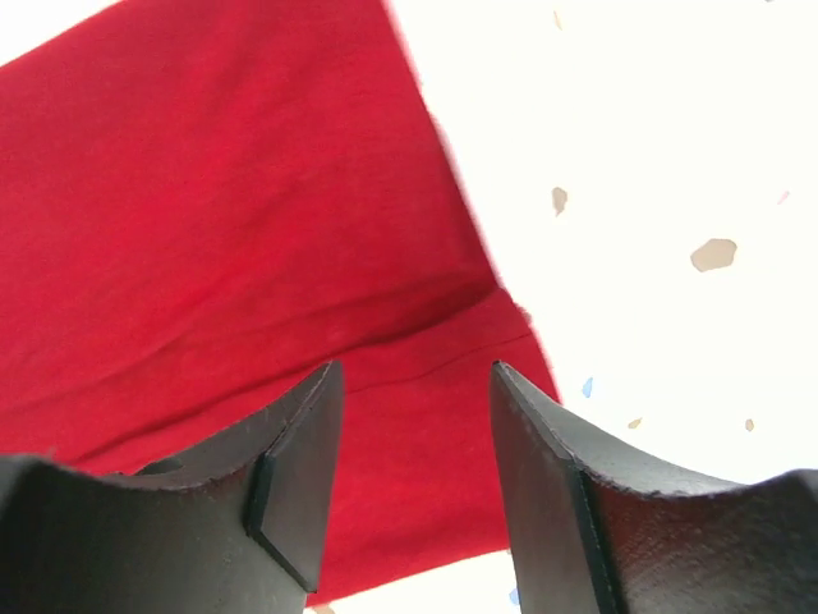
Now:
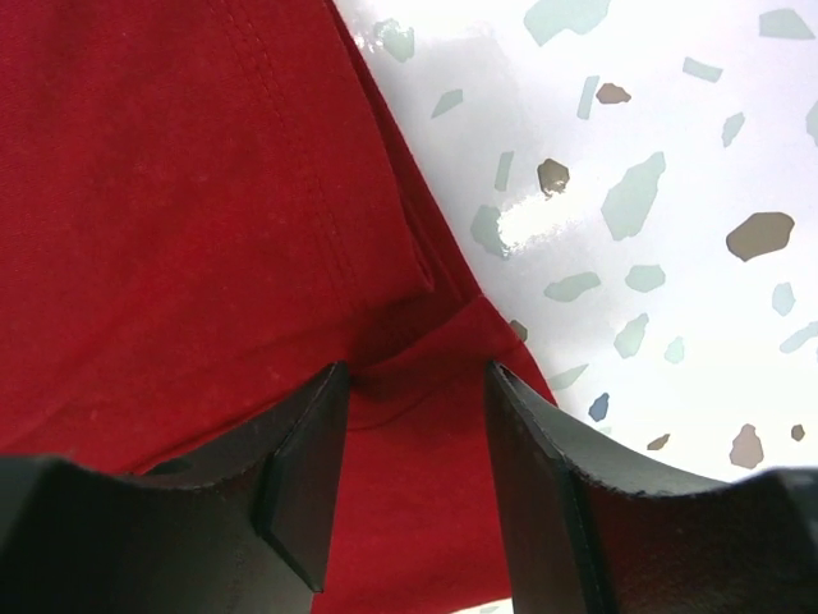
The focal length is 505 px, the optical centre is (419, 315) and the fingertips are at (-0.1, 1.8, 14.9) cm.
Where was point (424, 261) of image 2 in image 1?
[462, 250]
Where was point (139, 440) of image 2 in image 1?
[218, 381]
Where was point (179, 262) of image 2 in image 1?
[279, 236]
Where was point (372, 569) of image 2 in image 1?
[390, 515]
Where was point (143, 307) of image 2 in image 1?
[244, 272]
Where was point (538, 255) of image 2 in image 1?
[544, 255]
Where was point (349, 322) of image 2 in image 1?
[397, 294]
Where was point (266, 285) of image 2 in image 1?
[338, 260]
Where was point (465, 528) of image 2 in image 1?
[471, 482]
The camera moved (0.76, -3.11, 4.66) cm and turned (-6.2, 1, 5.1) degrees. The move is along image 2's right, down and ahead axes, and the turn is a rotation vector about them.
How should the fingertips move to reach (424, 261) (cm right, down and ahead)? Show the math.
Match in image 1: (462, 250)
Lens distortion: small
Corrected for the turn = (462, 250) rotated by (6.2, -1, -5.1) degrees = (445, 190)
Disparity in y = 190 - 261 = -71 px
Pixels from centre = 190 - 315 = -125 px
Depth = (focal length × move down - pixels from centre × move ahead) / disparity = (505 × (-3.11) - (-125) × 4.66) / (-71) = (-1570.55 - (-582.5)) / (-71) = -988.05 / (-71) = 13.9 cm
Right of the camera = (x - centre x) × depth / focal length = (424 - 419) × 13.9 / 505 = 0.1 cm
Down from the camera = (y - centre y) × depth / focal length = (261 - 315) × 13.9 / 505 = -1.5 cm
From the fingertips = (right, down, depth) - fingertips = (0.1, -1.5, 13.9) - (-0.1, 1.8, 14.9) = (0.2, -3.3, -1.0) cm
Would closing now pinch that exact spot? no
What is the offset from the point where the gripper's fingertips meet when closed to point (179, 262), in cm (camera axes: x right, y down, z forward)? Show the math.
Match in image 1: (279, 236)
Lens distortion: small
Corrected for the turn = (279, 236) rotated by (6.2, -1, -5.1) degrees = (257, 192)
Disparity in x = 257 - 179 = 78 px
Pixels from centre = 257 - 419 = -162 px
Depth = (focal length × move right - pixels from centre × move ahead) / disparity = (505 × 0.76 - (-162) × 4.66) / 78 = (383.8 - (-754.92)) / 78 = 1138.72 / 78 = 14.6 cm
Right of the camera = (x - centre x) × depth / focal length = (179 - 419) × 14.6 / 505 = -6.9 cm
Down from the camera = (y - centre y) × depth / focal length = (262 - 315) × 14.6 / 505 = -1.5 cm
From the fingertips = (right, down, depth) - fingertips = (-6.9, -1.5, 14.6) - (-0.1, 1.8, 14.9) = (-6.8, -3.3, -0.3) cm
Would closing now pinch that exact spot? no
